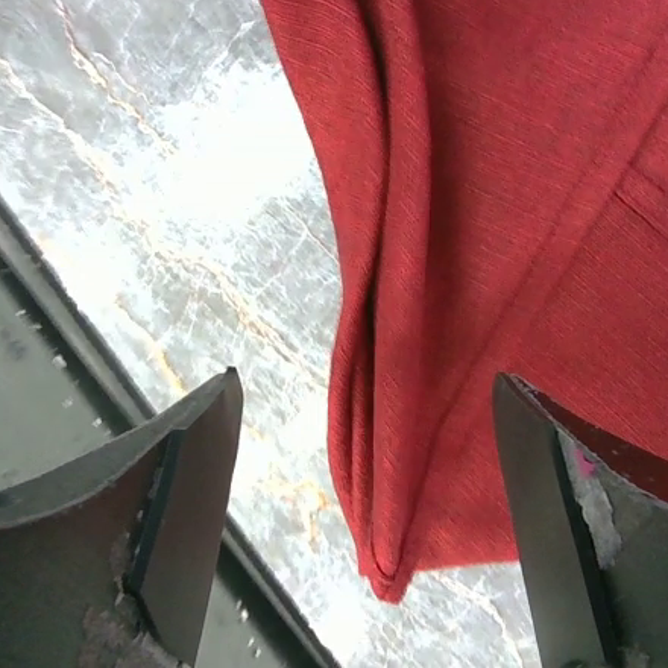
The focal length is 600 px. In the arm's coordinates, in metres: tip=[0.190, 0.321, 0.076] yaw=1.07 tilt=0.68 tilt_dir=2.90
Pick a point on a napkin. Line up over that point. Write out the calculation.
Napkin: at (574, 167)
Where the gripper would land: (387, 353)
Gap right in the image ~ 0.054 m
Gap up in the image ~ 0.055 m
Image right, in the arm's axes = (cos(yaw), sin(yaw)) = (cos(1.07), sin(1.07)) = (0.480, 0.877)
Image up, in the arm's axes = (-sin(yaw), cos(yaw)) = (-0.877, 0.480)
Move = gap right * image right + gap up * image up = 0.054 * (0.480, 0.877) + 0.055 * (-0.877, 0.480) = (-0.022, 0.074) m
Target = tip + move = (0.190, 0.321) + (-0.022, 0.074) = (0.168, 0.395) m
Length of the move = sqrt((-0.022)**2 + 0.074**2) = 0.077 m
Lined up to begin with (within 0.02 m)? 0.077 >= 0.02, so no
